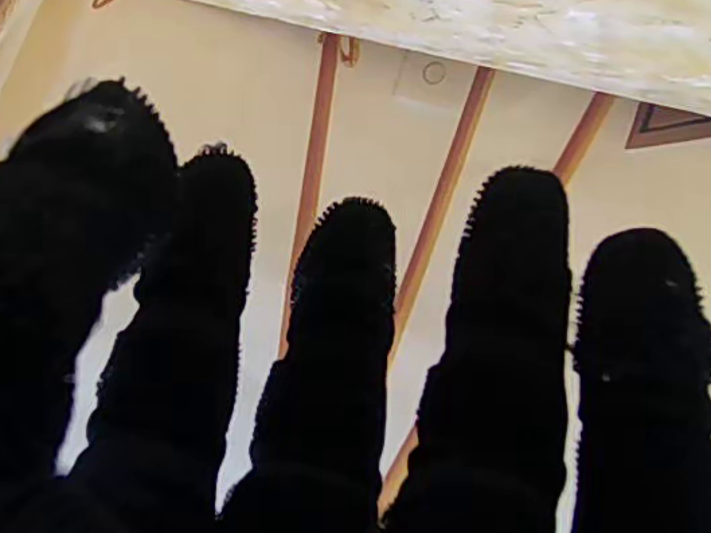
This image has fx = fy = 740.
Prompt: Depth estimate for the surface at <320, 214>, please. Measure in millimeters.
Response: Its depth is about 487 millimeters.

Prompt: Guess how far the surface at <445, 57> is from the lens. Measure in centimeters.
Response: Estimated at 44.5 centimeters.

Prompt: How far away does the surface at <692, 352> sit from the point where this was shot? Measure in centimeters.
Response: That's 12.0 centimeters.

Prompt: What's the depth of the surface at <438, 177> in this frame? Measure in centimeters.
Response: The depth is 47.3 centimeters.

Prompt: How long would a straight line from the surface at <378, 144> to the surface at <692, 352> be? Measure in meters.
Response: They're about 0.376 meters apart.

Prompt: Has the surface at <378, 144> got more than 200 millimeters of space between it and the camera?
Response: yep

